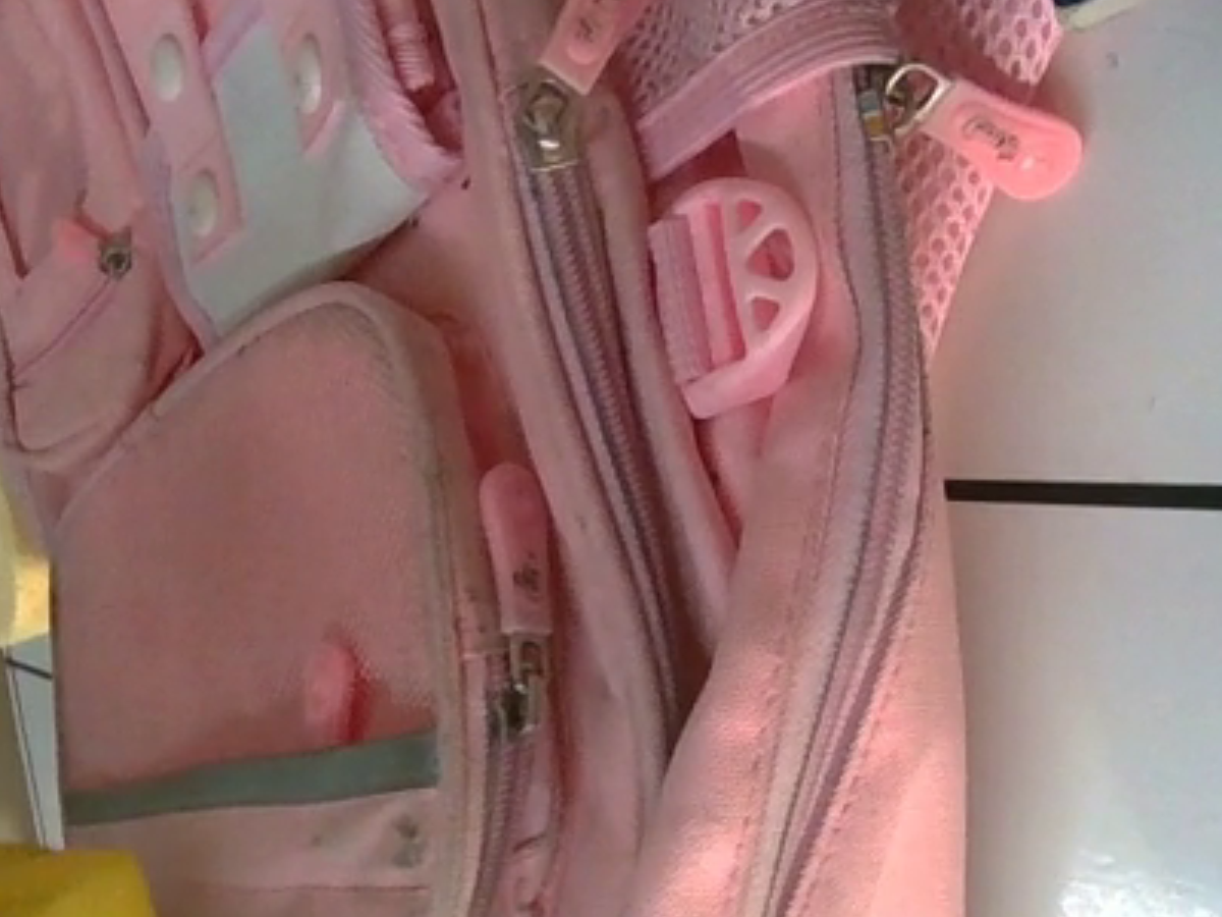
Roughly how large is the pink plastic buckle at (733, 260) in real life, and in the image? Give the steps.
True size: about 3.3 cm
Edge pixels: (717, 180), (761, 399)
Size in pixels = sqrt((761 - 717)^2 + (399 - 180)^2) = 223 px
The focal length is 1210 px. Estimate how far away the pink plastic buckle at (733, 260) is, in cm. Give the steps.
Depth = focal length * true size / size in pixels = 1210 * 3.3 / 223 = 17.9 cm
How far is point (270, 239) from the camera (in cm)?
26.1
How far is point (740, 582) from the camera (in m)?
0.176
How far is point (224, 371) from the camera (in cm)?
26.9
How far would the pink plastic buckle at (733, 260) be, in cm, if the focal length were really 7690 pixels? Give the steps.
Depth = focal length * true size / size in pixels = 7690 * 3.3 / 223 = 113.8 cm
